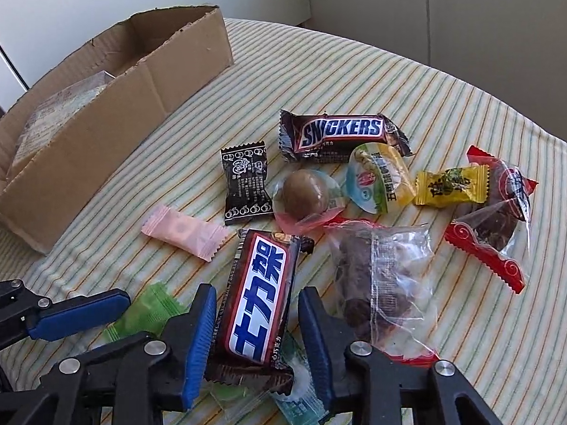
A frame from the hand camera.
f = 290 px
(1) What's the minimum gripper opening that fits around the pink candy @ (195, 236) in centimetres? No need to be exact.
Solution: 2 centimeters
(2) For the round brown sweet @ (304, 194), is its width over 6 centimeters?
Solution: no
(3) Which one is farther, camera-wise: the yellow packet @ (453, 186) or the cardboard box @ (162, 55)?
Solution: The more distant is the cardboard box.
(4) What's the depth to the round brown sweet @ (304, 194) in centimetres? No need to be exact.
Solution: 15 centimeters, roughly.
